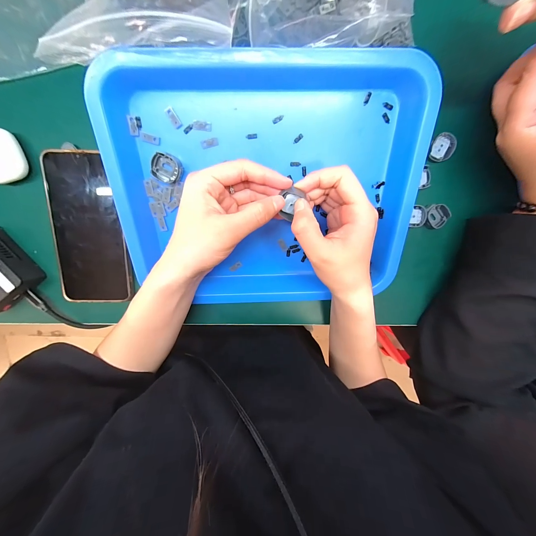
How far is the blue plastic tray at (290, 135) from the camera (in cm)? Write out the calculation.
Opposite edges: (85, 99), (441, 99)
True size across the line of sight ≈ 36.1 cm
Size in pixels = 441 − 85 = 356 px
Focal length ≈ 240 px
Depth = focal length × true size ÷ size in pixels = 240 × 36.1 ÷ 356 = 24.3 cm
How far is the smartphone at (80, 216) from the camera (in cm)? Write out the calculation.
Opposite edges: (74, 149), (100, 302)
True size across the line of sight ≈ 17.3 cm
Size in pixels = √((100 − 74)² + (302 − 149)²) = 155 px
Depth = focal length × true size ÷ size in pixels = 240 × 17.3 ÷ 155 = 26.8 cm
